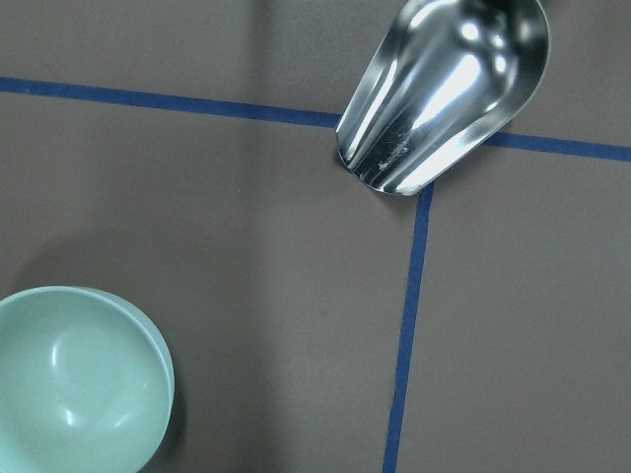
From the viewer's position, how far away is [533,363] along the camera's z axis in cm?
33.8

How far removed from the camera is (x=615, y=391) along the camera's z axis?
339 millimetres

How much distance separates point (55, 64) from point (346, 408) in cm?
32.5

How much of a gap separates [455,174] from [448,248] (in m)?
0.05

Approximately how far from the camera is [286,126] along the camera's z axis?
1.058 feet

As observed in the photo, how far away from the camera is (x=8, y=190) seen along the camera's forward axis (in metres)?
0.33

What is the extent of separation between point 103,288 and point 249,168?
0.463ft

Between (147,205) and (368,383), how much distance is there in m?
0.21

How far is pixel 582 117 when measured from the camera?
12.57 inches

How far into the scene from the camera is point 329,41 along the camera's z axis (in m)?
0.32

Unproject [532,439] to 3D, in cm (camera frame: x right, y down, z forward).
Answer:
(16.3, 15.4, 34.3)

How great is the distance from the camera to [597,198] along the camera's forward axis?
1.066ft

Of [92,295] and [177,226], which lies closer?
[92,295]

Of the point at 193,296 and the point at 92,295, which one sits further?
the point at 193,296

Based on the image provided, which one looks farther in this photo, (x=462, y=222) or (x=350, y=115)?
(x=462, y=222)

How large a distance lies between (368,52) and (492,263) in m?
0.17

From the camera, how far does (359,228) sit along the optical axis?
12.97 inches

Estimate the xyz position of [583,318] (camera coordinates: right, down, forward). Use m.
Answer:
(0.196, 0.062, 0.334)

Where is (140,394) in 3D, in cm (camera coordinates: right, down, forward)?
(-12.9, 11.7, 33.2)

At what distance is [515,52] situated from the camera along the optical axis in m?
0.29

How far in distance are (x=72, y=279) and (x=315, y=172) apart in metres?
0.20
